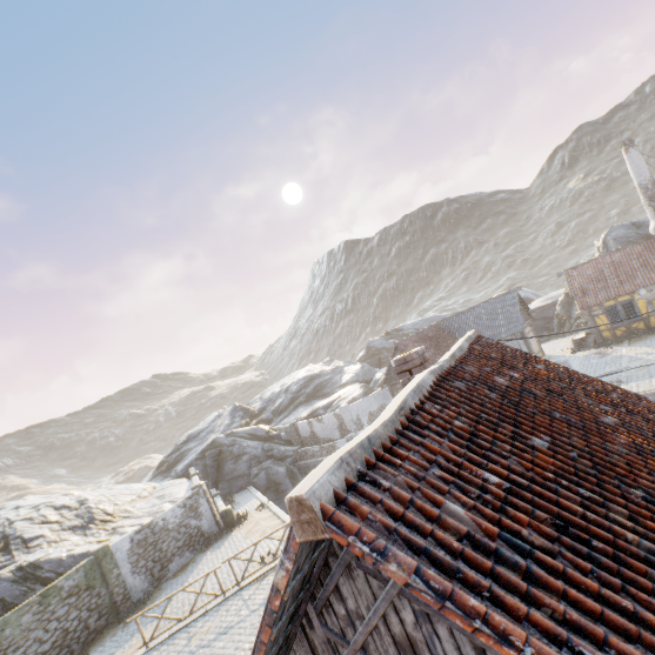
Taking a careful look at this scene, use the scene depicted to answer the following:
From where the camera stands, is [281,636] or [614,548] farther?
[281,636]

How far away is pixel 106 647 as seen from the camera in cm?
1438

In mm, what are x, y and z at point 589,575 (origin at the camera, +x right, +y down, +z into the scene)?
(1868, 1775, 2566)

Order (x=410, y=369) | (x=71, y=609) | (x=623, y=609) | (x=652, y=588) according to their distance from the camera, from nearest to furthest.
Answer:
(x=623, y=609)
(x=652, y=588)
(x=410, y=369)
(x=71, y=609)

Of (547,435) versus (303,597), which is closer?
(303,597)

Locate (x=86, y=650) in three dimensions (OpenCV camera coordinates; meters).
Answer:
(-9.57, 12.90, 14.40)

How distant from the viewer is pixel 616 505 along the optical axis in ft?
11.6

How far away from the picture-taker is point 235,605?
1335 centimetres

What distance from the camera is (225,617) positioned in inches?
504

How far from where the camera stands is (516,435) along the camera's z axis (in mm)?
4422

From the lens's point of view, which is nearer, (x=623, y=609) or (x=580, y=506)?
(x=623, y=609)

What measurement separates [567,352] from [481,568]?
31538mm

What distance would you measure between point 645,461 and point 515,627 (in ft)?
12.9

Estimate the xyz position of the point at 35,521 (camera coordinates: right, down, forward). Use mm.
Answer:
(-18280, 12269, 23209)

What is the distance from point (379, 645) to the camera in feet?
10.5

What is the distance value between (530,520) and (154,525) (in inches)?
841

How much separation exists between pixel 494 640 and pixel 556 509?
160cm

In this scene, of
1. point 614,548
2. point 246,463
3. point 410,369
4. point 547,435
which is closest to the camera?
point 614,548

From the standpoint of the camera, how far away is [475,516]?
9.16 feet

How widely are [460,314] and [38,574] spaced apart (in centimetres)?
3244

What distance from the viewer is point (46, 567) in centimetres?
1733

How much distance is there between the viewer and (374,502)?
106 inches

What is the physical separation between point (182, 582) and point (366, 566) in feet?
61.7
